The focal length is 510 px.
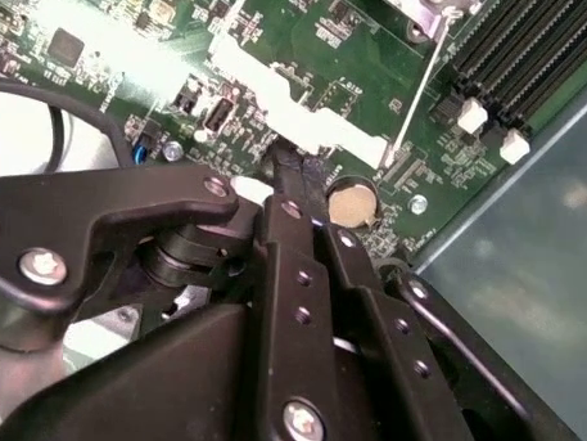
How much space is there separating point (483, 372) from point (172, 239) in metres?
0.07

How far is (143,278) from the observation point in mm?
106

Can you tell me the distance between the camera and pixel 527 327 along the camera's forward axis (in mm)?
235

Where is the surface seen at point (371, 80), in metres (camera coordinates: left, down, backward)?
(-0.028, -0.051, -0.186)

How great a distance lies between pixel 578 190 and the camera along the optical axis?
0.19 metres

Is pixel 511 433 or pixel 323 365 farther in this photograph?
pixel 511 433

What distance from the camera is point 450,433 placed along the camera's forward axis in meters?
0.07

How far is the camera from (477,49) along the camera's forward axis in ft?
0.59

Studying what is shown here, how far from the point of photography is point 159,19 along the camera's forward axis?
0.561 feet

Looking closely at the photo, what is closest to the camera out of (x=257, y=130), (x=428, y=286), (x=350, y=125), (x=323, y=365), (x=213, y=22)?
(x=323, y=365)

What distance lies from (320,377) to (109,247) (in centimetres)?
4.4

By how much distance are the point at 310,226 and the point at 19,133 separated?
149 millimetres

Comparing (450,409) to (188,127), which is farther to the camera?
(188,127)

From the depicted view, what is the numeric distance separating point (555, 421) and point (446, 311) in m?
0.03

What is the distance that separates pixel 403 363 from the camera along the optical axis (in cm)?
8.6

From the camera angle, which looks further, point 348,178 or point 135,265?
point 348,178

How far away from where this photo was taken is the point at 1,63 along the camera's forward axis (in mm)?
175

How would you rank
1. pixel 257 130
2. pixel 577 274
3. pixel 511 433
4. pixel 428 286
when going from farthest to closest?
pixel 577 274 → pixel 257 130 → pixel 428 286 → pixel 511 433

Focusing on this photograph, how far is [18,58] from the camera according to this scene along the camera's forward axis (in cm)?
17.5

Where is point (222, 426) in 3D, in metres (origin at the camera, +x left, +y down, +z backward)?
(0.009, 0.026, -0.065)

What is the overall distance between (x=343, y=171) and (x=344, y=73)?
0.04 meters

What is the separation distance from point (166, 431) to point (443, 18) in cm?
15.5

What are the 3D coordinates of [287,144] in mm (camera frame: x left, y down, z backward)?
(2, -24, -163)
